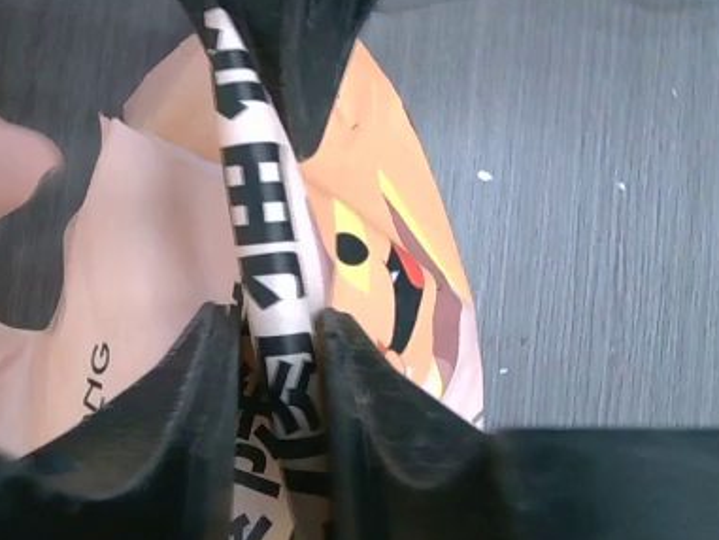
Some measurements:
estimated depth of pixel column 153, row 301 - 15.6 cm
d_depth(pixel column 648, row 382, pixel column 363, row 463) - 25.4 cm
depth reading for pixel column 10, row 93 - 26.9 cm
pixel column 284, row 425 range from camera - 12.9 cm
